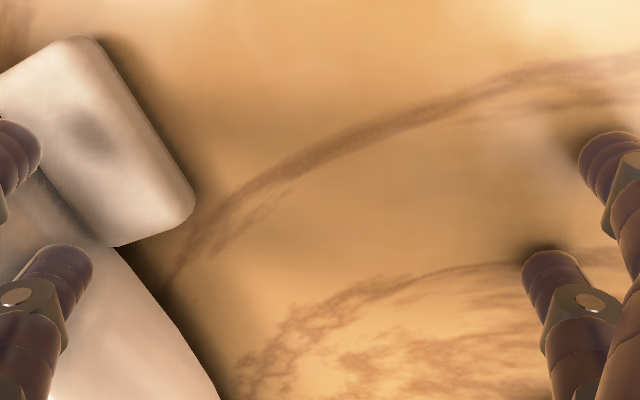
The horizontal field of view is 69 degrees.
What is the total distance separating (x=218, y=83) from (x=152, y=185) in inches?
1.70

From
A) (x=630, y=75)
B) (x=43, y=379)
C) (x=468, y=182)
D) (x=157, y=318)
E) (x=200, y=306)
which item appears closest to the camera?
(x=43, y=379)

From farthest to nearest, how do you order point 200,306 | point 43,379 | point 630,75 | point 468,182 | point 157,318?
point 200,306 > point 157,318 > point 468,182 > point 630,75 > point 43,379

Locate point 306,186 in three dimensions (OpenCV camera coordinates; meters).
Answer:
(-0.005, -0.005, 0.177)

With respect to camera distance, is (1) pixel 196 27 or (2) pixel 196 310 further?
(2) pixel 196 310

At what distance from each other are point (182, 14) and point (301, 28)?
0.132 ft

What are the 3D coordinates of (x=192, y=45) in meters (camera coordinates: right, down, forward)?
(-0.043, -0.052, 0.158)

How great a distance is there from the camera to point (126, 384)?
0.176 meters

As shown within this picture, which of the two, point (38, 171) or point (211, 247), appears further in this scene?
point (211, 247)

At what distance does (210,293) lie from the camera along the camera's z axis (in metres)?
0.216

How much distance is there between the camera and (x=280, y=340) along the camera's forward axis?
0.223 meters

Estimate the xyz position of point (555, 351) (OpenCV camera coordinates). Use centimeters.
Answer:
(6.3, 4.1, 12.6)

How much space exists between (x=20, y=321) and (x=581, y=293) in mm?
158

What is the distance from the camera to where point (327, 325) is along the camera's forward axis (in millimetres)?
212

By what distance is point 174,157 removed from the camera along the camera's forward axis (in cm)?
18.3

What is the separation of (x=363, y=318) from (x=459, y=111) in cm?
10.0

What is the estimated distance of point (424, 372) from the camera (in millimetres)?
214

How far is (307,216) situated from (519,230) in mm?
79

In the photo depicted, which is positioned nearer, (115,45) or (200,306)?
(115,45)

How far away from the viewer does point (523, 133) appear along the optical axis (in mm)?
151

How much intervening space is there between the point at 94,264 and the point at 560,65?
17.6 centimetres

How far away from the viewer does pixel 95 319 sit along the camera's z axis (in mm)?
172

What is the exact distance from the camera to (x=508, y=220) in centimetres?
16.7
